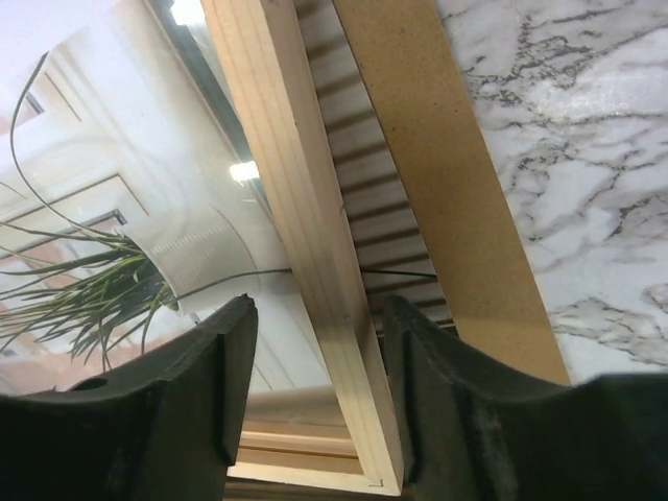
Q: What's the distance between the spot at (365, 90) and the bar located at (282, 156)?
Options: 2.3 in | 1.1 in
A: 1.1 in
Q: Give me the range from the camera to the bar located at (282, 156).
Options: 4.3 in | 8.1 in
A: 4.3 in
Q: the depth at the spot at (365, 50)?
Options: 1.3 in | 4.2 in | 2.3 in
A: 4.2 in
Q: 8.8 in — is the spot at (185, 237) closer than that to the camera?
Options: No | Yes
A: Yes
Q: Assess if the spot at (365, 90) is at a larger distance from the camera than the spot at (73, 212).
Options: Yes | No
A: No
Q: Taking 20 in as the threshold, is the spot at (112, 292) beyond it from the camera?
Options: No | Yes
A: No
